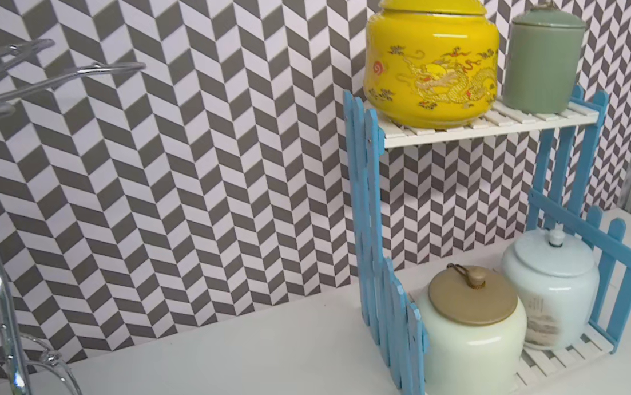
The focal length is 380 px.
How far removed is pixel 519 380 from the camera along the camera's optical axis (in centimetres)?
40.6

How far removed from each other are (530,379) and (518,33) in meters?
0.379

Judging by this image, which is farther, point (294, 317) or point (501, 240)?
point (501, 240)

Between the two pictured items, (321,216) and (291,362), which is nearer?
(291,362)

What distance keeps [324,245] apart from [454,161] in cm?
24.9

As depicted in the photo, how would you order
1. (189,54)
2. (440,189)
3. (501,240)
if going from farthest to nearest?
(501,240)
(440,189)
(189,54)

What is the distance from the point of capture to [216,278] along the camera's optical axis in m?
0.583

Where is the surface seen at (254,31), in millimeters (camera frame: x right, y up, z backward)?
(-60, 174, -492)

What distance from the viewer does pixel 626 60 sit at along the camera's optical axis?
63.2 centimetres

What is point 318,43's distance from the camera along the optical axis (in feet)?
1.672

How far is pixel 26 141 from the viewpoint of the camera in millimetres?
488

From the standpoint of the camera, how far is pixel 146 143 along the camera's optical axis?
1.673ft

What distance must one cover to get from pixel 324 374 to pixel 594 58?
678 mm

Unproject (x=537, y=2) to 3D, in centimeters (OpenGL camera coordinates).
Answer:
(34.2, 28.4, -55.4)

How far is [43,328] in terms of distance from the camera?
1.833 ft

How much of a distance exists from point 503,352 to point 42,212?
517mm

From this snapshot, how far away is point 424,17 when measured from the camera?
0.325 metres

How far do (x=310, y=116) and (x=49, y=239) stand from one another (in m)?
0.319

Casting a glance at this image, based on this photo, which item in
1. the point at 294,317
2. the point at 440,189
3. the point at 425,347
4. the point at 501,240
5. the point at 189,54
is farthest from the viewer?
the point at 501,240

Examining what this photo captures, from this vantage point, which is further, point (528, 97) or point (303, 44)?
point (303, 44)

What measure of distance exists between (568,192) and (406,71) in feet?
1.947

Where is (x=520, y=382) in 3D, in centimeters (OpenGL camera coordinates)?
(24.5, -21.0, -40.3)

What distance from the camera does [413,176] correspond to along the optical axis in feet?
1.966
